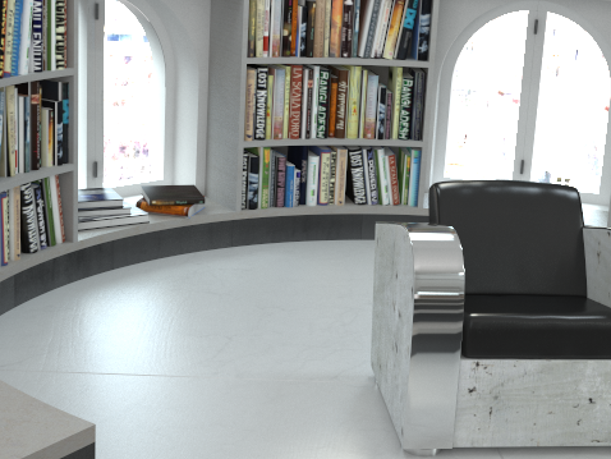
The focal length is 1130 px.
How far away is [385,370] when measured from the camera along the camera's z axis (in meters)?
3.69

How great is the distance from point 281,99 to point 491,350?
2.35 metres

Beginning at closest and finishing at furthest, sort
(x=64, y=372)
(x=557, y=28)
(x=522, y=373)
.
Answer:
(x=522, y=373) → (x=64, y=372) → (x=557, y=28)

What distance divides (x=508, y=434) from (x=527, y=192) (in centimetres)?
86

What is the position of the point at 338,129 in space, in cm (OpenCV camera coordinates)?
(16, -49, 550)

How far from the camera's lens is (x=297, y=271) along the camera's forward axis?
16.7 ft

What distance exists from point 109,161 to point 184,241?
2082 centimetres

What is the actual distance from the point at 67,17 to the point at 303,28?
4.03 ft

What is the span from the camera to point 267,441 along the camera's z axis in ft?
11.3

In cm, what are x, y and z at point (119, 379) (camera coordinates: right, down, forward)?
(-62, 50, 386)

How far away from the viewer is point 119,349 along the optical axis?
4112 mm

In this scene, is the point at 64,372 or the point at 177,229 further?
the point at 177,229

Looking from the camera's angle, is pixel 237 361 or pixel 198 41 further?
pixel 198 41

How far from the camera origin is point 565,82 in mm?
30314

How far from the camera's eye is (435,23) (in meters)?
5.39

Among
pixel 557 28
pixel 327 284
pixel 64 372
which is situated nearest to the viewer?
pixel 64 372

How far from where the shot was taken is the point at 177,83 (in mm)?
5607

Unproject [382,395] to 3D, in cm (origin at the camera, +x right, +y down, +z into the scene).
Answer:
(25, 54, 372)

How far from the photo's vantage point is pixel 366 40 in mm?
5416

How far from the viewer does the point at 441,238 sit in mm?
3337

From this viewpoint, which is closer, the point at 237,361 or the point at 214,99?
the point at 237,361

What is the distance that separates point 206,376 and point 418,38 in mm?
2282

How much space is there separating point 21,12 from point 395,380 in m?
1.99
